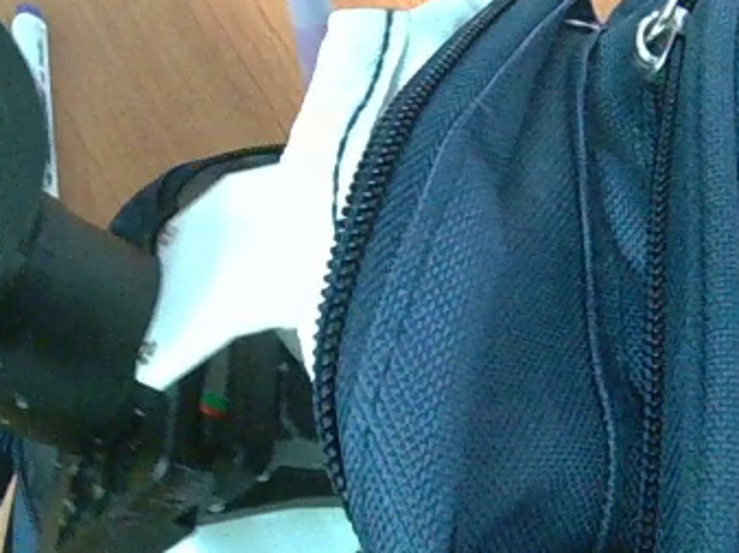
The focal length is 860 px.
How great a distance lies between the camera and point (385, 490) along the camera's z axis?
0.269 ft

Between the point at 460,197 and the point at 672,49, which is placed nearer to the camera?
the point at 460,197

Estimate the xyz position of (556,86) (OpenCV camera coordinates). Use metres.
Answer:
(0.028, -0.028, 0.126)

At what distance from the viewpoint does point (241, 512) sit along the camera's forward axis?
27.1 centimetres

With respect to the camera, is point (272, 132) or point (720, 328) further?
point (272, 132)

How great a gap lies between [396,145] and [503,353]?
0.094 feet

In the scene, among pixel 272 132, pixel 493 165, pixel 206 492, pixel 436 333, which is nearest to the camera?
pixel 436 333

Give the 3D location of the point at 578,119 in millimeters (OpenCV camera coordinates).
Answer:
(31, -23, 125)

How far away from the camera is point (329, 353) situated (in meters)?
0.088

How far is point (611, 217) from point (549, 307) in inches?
0.74

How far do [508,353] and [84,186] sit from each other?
0.274 metres

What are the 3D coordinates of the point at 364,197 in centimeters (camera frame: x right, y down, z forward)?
(-0.1, -0.9, 9.6)

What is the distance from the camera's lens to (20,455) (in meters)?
0.282

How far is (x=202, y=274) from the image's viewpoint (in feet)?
0.531

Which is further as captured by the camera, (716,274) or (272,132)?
(272,132)

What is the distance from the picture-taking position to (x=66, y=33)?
364 millimetres

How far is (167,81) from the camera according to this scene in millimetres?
361

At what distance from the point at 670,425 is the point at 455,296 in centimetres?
3.8

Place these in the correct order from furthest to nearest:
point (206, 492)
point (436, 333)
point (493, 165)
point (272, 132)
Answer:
point (272, 132), point (206, 492), point (493, 165), point (436, 333)

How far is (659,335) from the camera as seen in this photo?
0.113 meters

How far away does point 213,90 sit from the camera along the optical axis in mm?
362
